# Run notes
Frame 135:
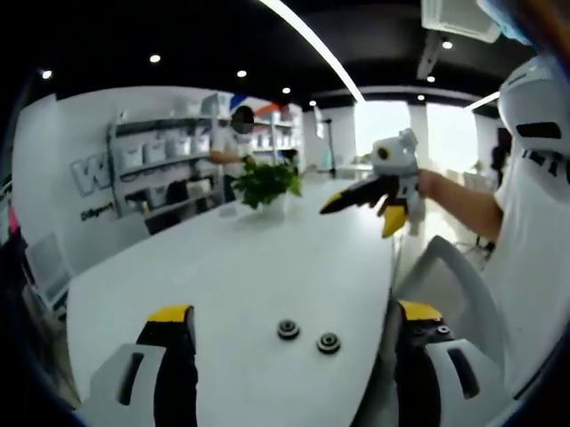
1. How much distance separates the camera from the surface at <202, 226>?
about 0.99 m
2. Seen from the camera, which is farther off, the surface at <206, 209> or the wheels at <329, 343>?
the surface at <206, 209>
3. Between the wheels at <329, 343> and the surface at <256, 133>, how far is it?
about 3.74 m
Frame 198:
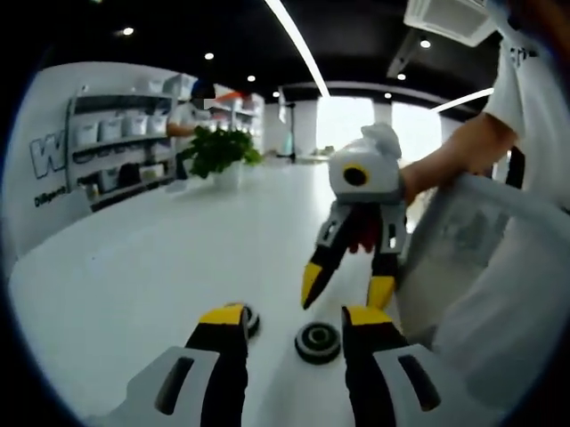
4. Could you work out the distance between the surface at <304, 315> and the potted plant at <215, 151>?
about 0.71 m
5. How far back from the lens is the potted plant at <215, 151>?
about 0.70 m
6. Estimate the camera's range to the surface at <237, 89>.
about 3.52 m
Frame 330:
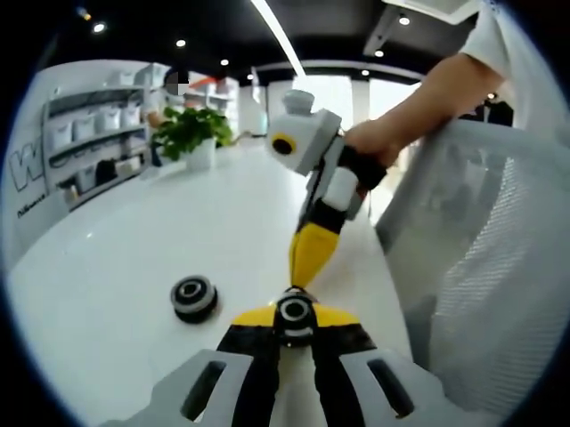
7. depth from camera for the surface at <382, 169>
about 0.20 m
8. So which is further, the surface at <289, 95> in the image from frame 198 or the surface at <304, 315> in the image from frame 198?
the surface at <289, 95> in the image from frame 198
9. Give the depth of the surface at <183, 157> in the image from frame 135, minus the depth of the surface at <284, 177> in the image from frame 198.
0.78 m
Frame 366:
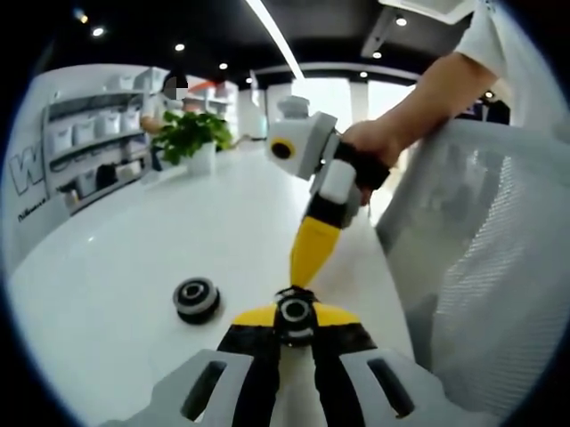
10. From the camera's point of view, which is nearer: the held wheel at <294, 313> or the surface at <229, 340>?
the surface at <229, 340>
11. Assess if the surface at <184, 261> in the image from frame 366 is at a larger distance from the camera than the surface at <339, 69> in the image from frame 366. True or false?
false
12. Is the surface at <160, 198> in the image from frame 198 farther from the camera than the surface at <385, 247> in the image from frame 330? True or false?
true
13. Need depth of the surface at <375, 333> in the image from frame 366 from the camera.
about 0.12 m
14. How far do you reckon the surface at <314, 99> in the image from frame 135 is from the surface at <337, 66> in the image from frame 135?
about 2.70 m
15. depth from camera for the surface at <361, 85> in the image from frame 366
about 3.92 m
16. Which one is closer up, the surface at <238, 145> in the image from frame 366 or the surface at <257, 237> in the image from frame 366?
the surface at <257, 237> in the image from frame 366
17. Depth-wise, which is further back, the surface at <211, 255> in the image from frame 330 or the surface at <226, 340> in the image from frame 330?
the surface at <211, 255> in the image from frame 330
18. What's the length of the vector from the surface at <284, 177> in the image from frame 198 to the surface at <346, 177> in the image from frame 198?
about 0.98 m
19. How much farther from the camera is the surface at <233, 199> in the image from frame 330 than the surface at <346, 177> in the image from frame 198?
0.20 m
